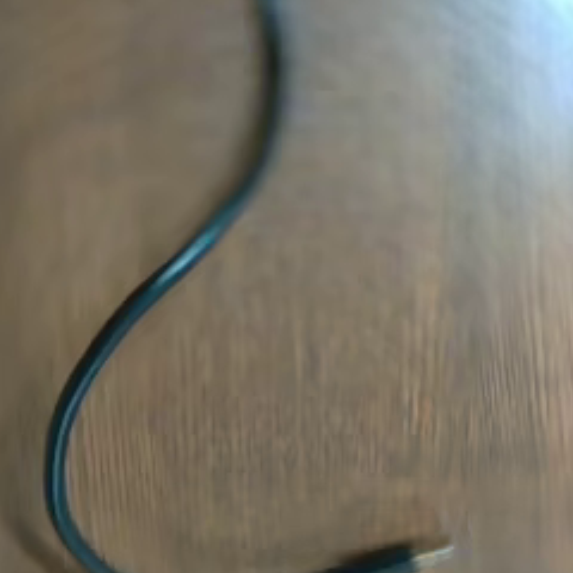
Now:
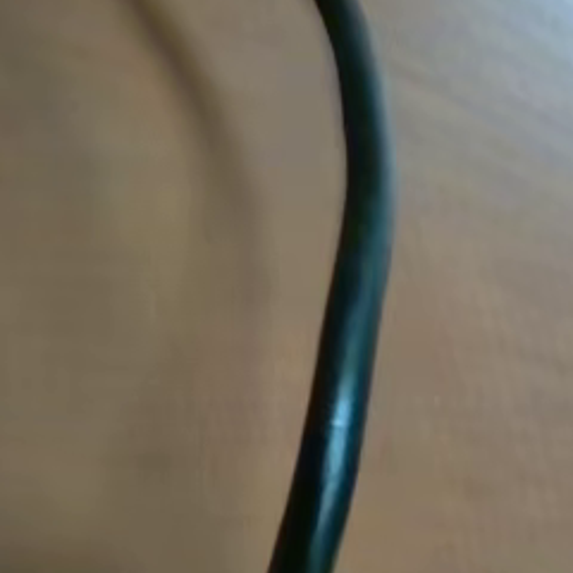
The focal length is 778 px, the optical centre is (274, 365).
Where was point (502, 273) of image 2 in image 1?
[267, 202]
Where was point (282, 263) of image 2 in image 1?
[132, 165]
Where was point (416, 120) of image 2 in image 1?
[234, 94]
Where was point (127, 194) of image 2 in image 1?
[39, 94]
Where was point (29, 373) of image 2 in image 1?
out of view
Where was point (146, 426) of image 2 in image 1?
[20, 253]
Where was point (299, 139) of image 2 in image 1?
[159, 87]
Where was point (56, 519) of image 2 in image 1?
out of view
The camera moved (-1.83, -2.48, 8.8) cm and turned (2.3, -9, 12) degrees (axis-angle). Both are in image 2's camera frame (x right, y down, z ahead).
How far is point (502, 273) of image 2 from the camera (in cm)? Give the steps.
Match in image 1: (267, 202)
Lens distortion: small
With the camera's turn undone = (267, 202) rotated by (-2.3, 9, -12) degrees = (358, 225)
Disparity in x = 358 - 502 = -144 px
Pixels from centre = 358 - 274 = 84 px
Depth = (focal length · move right - pixels from centre · move ahead) / disparity = (778 · (-1.83) - 84 · 8.8) / (-144) = (-1423.74 - 739.2) / (-144) = -2162.94 / (-144) = 15.0 cm
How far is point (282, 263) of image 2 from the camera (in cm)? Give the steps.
Match in image 1: (132, 165)
Lens distortion: small
With the camera's turn undone = (132, 165) rotated by (-2.3, 9, -12) degrees = (222, 222)
Disparity in x = 222 - 282 = -60 px
Pixels from centre = 222 - 274 = -52 px
Depth = (focal length · move right - pixels from centre · move ahead) / disparity = (778 · (-1.83) - (-52) · 8.8) / (-60) = (-1423.74 - (-457.6)) / (-60) = -966.14 / (-60) = 16.1 cm
